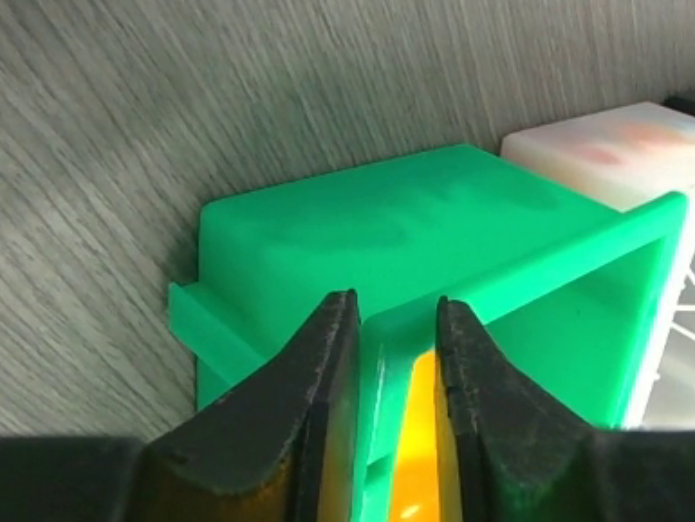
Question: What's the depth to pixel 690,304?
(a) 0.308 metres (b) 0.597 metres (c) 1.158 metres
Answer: (a) 0.308 metres

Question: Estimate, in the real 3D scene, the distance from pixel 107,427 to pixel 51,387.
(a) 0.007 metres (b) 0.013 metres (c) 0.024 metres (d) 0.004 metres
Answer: (c) 0.024 metres

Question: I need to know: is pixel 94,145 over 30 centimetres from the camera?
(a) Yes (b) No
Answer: (b) No

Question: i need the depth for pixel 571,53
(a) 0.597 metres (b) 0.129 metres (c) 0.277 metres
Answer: (c) 0.277 metres

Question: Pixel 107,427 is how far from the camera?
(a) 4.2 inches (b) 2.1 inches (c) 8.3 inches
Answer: (c) 8.3 inches

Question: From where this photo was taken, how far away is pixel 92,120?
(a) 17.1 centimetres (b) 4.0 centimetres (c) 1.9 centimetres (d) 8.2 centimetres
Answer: (a) 17.1 centimetres

